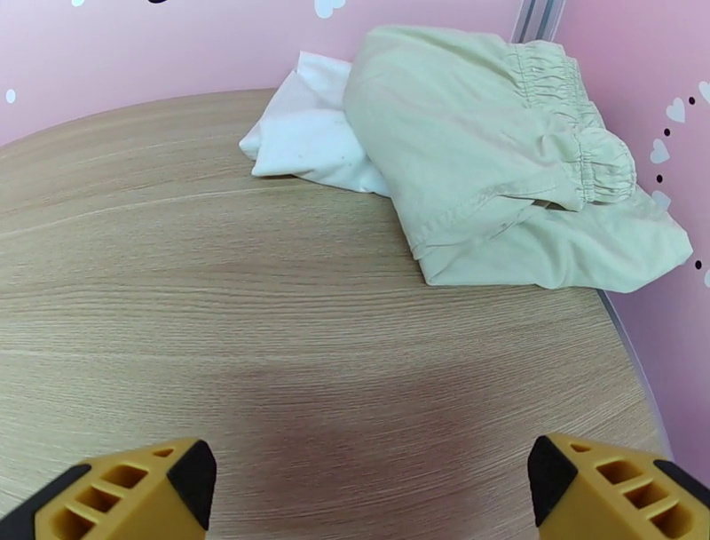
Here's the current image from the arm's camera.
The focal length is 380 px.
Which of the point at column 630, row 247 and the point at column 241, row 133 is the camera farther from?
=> the point at column 241, row 133
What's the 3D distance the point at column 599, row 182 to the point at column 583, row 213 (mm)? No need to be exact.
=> about 26 mm
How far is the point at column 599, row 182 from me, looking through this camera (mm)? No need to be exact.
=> about 216 mm
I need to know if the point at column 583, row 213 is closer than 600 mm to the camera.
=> yes
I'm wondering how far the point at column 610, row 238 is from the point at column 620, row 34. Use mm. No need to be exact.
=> about 226 mm
